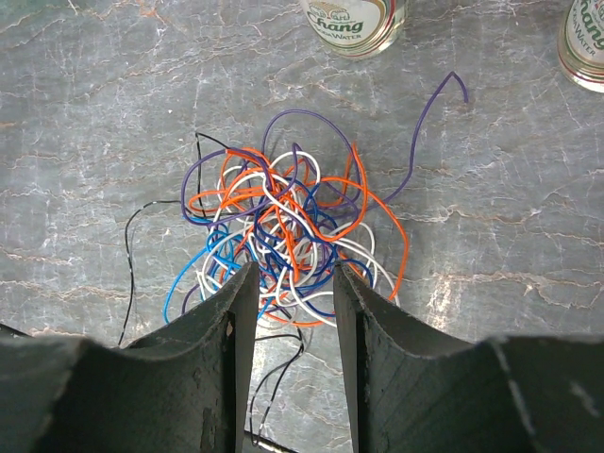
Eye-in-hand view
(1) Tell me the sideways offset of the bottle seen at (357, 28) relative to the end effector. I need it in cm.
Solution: right 3.6 centimetres
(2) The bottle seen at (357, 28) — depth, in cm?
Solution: 20.4 centimetres
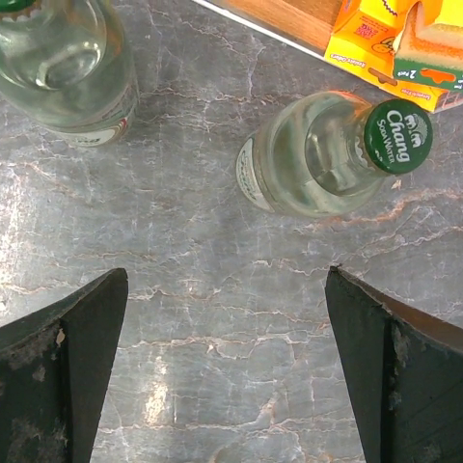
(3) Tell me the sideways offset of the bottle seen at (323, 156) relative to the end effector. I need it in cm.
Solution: right 4.2 centimetres
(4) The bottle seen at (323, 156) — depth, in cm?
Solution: 16.1 centimetres
